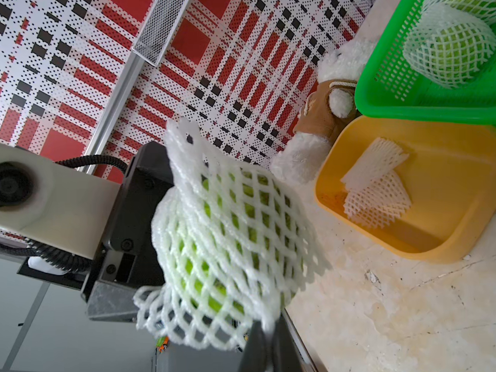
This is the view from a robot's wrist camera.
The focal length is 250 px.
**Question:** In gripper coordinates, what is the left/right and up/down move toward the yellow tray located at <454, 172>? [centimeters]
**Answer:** right by 24.8, then down by 3.8

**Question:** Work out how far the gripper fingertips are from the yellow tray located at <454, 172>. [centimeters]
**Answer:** 35.6

